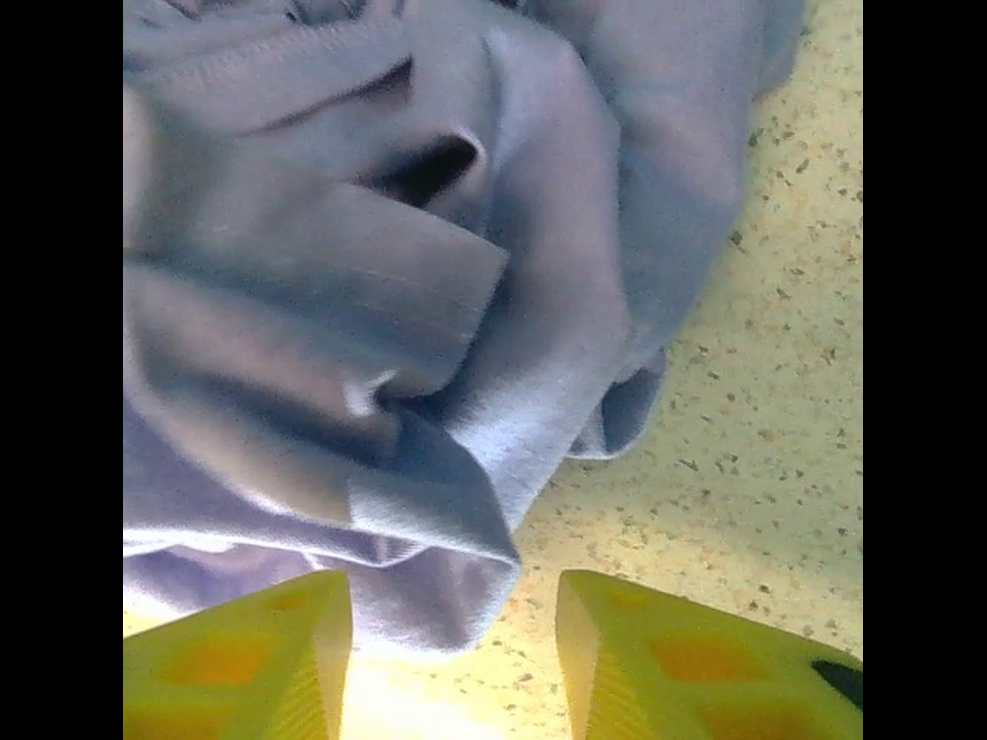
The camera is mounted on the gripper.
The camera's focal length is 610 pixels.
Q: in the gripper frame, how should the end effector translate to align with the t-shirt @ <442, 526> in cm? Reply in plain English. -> 0.2 centimetres left and 0.2 centimetres up to line up with the t-shirt @ <442, 526>.
